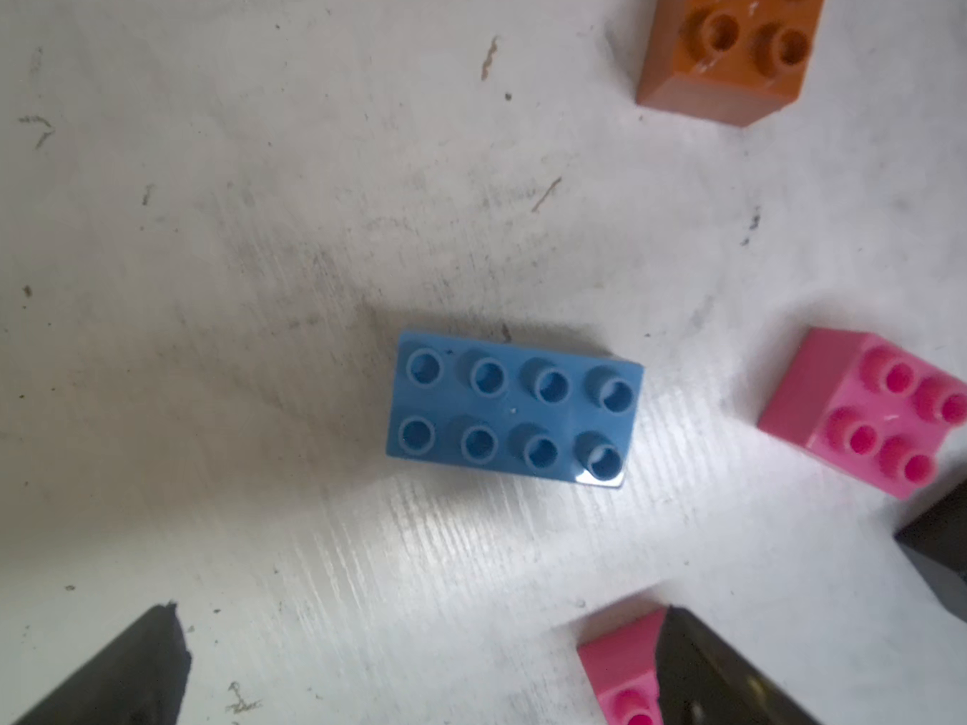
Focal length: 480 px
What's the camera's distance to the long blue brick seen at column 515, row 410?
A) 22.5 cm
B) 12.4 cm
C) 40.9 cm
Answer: B
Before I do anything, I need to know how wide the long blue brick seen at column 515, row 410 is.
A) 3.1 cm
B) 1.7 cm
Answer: A
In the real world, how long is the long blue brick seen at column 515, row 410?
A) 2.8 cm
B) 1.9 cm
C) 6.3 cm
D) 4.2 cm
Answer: C
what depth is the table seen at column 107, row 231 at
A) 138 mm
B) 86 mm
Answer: A
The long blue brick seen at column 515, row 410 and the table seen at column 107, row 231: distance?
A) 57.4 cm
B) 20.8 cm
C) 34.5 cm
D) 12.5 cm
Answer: D
